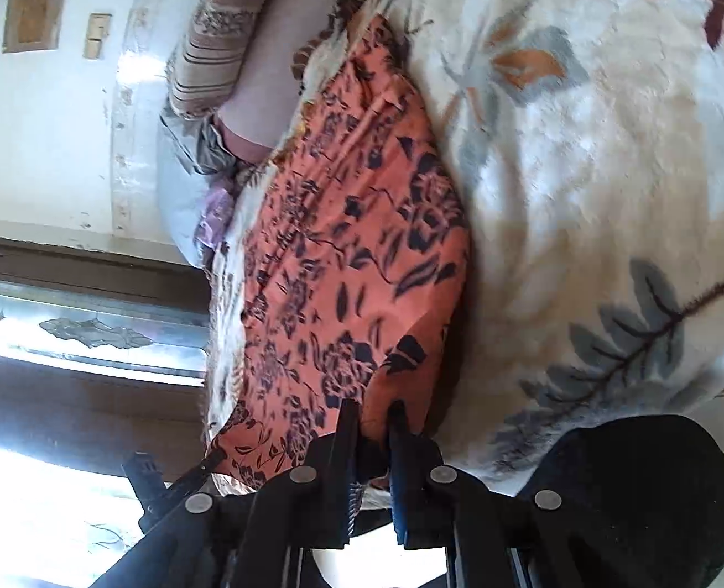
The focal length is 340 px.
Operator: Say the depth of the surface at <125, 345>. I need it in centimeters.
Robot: I'd estimate 119.6 cm.
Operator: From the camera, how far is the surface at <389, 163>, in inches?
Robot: Estimated at 9.6 in.
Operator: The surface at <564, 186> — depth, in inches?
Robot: Roughly 4.8 in.
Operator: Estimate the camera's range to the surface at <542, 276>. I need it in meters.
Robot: It's about 0.132 m away.
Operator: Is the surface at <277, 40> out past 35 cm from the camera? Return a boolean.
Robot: true
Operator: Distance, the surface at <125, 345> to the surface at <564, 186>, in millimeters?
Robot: 1562 mm or so.
